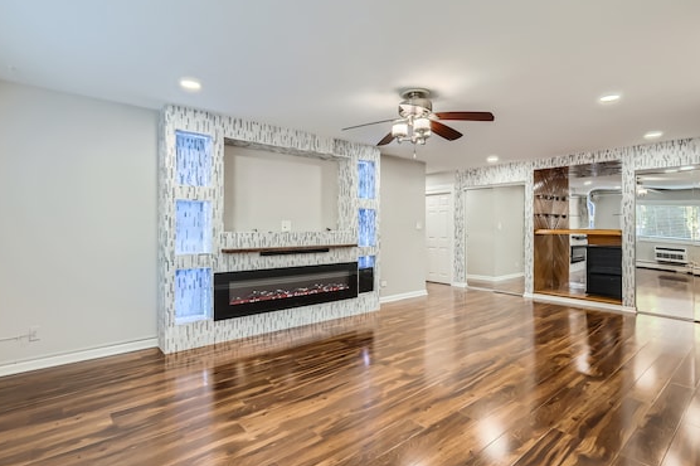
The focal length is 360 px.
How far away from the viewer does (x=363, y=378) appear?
3110 millimetres

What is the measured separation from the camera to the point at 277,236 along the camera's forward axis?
4.55m

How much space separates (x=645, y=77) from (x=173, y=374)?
15.5ft

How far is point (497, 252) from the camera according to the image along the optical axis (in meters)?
8.22

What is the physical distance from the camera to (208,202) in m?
3.97

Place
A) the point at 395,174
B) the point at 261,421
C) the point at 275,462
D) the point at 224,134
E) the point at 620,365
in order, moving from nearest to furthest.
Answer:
the point at 275,462
the point at 261,421
the point at 620,365
the point at 224,134
the point at 395,174

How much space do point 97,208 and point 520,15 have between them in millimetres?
3930

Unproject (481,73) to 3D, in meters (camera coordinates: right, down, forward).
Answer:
(1.07, -1.30, 2.94)

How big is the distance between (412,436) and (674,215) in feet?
17.9

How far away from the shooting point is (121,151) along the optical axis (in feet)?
12.2

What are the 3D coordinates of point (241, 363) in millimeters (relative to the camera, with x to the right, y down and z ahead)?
(-1050, 1256, 3479)

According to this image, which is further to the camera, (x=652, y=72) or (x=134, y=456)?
(x=652, y=72)

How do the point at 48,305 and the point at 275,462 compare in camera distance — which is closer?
the point at 275,462

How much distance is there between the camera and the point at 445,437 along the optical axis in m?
2.22

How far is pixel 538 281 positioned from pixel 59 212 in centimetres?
708

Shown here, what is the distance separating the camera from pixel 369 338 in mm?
4270

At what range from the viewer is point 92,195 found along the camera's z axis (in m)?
3.55

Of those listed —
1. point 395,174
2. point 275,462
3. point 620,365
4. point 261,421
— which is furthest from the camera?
point 395,174

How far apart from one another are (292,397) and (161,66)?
278 centimetres

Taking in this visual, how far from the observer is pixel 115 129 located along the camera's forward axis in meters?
3.68

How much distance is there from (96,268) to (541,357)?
178 inches

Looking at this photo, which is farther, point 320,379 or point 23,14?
point 320,379

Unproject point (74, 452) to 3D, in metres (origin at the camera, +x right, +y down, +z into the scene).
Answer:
(-1.59, 1.27, 2.09)
